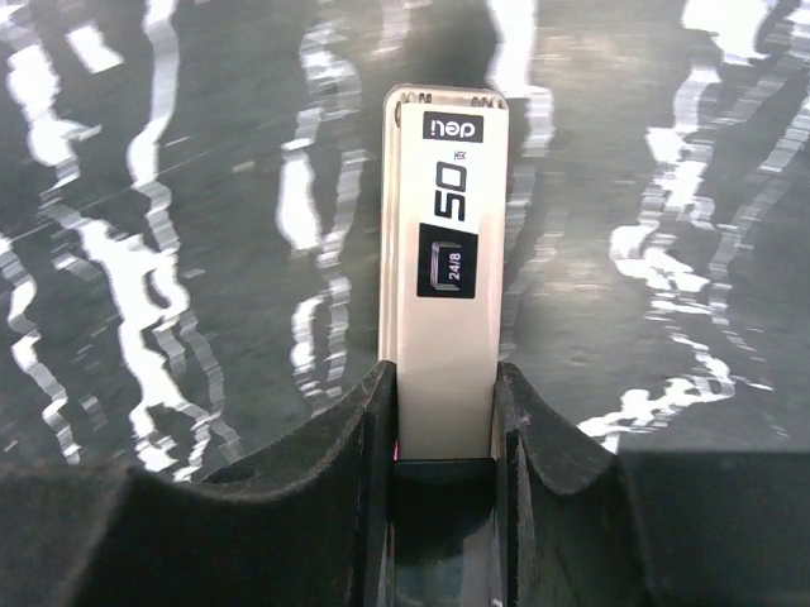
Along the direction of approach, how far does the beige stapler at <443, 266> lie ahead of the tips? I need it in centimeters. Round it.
1
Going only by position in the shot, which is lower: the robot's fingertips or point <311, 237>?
the robot's fingertips
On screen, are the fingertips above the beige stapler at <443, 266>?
no
